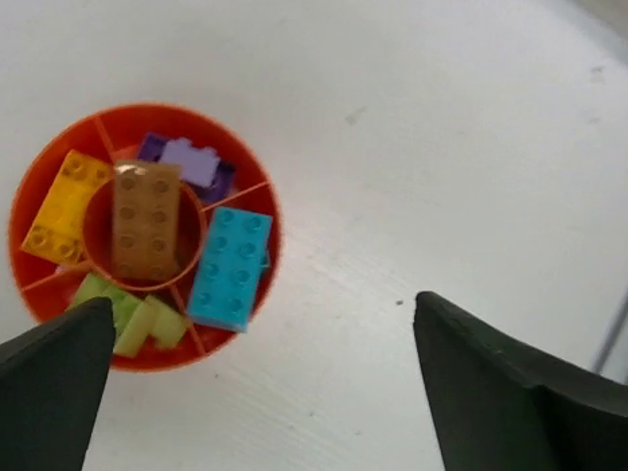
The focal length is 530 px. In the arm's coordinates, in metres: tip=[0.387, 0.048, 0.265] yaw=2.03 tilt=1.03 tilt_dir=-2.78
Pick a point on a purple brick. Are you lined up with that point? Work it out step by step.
Purple brick: pixel (197, 163)
Going straight down, the gripper lands at: (236, 312)
Error right in the picture ≈ -0.021 m
Error up in the picture ≈ 0.085 m
Picture right, in the arm's axes = (cos(yaw), sin(yaw)) = (cos(2.03), sin(2.03)) = (-0.443, 0.896)
Picture up, in the arm's axes = (-sin(yaw), cos(yaw)) = (-0.896, -0.443)
Move = error right * picture right + error up * picture up = -0.021 * (-0.443, 0.896) + 0.085 * (-0.896, -0.443) = (-0.067, -0.056) m
Target = tip + move = (0.387, 0.048) + (-0.067, -0.056) = (0.320, -0.008) m
Length of the move = sqrt((-0.067)^2 + (-0.056)^2) = 0.087 m
Lined up (within 0.02 m)? 0.087 >= 0.02, so no
